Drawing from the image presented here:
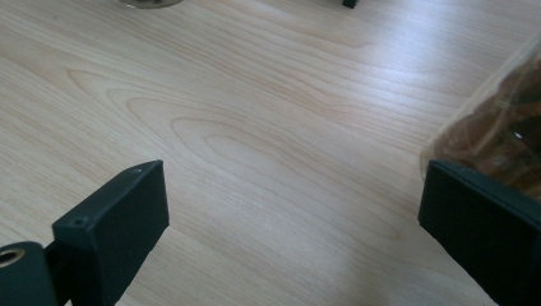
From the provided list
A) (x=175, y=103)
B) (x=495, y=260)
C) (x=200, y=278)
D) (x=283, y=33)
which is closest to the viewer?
(x=495, y=260)

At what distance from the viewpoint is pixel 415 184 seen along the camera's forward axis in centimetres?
13.9

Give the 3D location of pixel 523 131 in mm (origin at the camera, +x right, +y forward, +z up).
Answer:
(85, 92, 7)

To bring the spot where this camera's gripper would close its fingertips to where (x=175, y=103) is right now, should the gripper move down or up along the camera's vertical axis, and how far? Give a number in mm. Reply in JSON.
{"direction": "up", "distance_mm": 34}

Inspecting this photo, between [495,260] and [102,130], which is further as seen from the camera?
[102,130]

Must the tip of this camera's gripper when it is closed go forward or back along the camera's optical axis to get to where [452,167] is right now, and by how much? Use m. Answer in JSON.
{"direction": "back", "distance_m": 0.033}

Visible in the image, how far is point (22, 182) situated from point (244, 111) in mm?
109

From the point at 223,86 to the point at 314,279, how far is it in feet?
0.380

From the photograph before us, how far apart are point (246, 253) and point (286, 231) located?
0.019 meters

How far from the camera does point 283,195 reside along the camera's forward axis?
0.428ft

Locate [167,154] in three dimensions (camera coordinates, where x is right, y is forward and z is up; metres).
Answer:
(-0.051, 0.138, -0.001)

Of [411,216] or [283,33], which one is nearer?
[411,216]

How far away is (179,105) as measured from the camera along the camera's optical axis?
156 mm

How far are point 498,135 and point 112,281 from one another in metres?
0.128

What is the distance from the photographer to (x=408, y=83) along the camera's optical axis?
0.588 feet

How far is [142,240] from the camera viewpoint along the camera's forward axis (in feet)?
0.234

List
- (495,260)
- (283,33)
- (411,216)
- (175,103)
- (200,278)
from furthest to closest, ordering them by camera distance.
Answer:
(283,33) > (175,103) > (411,216) > (200,278) > (495,260)

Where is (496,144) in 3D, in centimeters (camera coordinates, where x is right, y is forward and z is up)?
(8.3, 10.0, 0.3)

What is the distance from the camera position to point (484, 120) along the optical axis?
106mm

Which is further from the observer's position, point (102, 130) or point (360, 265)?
point (102, 130)

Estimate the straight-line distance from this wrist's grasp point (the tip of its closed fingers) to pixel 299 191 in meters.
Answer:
0.024

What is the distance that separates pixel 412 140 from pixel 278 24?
0.125m

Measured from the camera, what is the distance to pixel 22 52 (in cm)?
16.9

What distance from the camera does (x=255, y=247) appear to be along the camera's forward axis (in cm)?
11.7

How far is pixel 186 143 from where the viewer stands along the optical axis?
0.467 feet

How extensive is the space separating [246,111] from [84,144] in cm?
8.4

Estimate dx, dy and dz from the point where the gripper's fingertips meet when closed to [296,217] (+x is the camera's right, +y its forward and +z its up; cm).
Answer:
(0.3, 1.3, -2.3)
